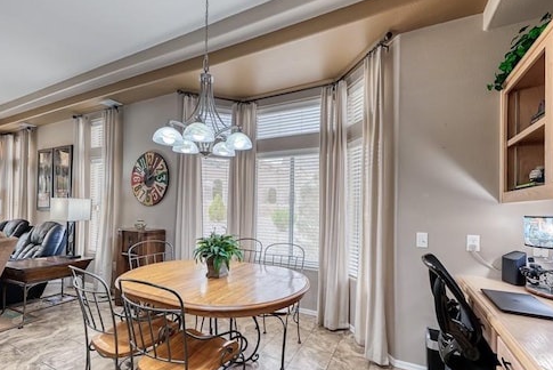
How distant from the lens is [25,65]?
3911mm

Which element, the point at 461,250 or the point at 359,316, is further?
the point at 359,316

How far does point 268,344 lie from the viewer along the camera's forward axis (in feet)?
8.57

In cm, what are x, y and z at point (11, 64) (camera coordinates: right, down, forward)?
(-359, -161, 389)

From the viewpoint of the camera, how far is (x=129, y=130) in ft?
14.1

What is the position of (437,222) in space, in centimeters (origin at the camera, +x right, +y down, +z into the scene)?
(131, 31, 215)

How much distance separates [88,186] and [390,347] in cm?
506

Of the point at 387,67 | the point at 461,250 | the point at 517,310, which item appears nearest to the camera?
the point at 517,310

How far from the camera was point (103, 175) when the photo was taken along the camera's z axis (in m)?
4.49

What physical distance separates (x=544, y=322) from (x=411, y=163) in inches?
53.2

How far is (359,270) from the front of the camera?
2568 mm

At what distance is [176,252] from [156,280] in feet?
5.66

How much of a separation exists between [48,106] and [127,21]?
3.13m

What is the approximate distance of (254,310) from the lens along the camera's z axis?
1.52m

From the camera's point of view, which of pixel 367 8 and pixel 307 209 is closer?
pixel 367 8

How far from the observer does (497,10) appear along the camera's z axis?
1934 mm

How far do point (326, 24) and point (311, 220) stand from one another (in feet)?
6.89

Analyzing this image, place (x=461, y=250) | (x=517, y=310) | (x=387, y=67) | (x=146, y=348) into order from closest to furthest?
(x=517, y=310) → (x=146, y=348) → (x=461, y=250) → (x=387, y=67)

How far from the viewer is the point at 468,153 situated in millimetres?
2102

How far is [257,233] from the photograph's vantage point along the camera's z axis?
373cm

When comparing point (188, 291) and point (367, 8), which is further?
point (367, 8)

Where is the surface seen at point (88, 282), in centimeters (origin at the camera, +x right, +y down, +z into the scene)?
(-326, 171, 466)

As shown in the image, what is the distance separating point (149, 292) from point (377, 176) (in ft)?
6.64
